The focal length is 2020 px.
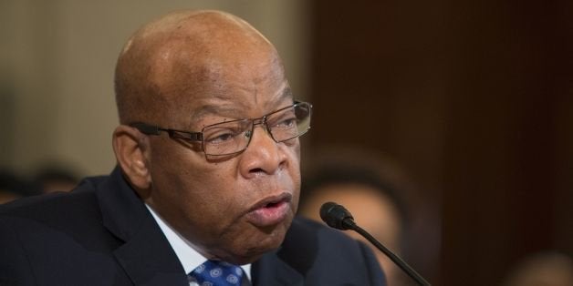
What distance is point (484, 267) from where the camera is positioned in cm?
979

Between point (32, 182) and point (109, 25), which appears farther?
point (109, 25)

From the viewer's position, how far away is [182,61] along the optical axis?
3990 mm

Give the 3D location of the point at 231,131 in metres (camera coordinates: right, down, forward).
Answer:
(-0.11, -0.02, 4.00)

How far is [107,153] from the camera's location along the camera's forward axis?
948cm

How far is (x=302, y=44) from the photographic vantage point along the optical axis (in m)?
9.79

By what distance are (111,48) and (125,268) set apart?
538 centimetres

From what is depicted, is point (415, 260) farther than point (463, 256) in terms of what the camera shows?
No

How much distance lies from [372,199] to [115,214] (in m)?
3.18

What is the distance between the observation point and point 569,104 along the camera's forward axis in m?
9.55

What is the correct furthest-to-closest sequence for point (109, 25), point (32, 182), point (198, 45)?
point (109, 25) > point (32, 182) > point (198, 45)

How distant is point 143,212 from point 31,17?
209 inches

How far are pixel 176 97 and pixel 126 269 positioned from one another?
1.27 ft

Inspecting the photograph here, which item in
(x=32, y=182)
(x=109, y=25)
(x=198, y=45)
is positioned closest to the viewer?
(x=198, y=45)

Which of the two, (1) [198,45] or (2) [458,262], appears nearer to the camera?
(1) [198,45]

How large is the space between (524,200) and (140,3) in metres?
2.10

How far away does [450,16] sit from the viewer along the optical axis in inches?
380

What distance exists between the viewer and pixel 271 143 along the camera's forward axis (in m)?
4.04

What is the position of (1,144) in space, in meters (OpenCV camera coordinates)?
(-1.35, 0.01, 9.57)

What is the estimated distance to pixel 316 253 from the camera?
4.70 meters

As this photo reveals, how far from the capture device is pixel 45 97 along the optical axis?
31.1ft

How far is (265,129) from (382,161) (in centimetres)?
556

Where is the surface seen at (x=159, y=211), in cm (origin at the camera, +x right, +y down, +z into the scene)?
(-27, 15, 431)
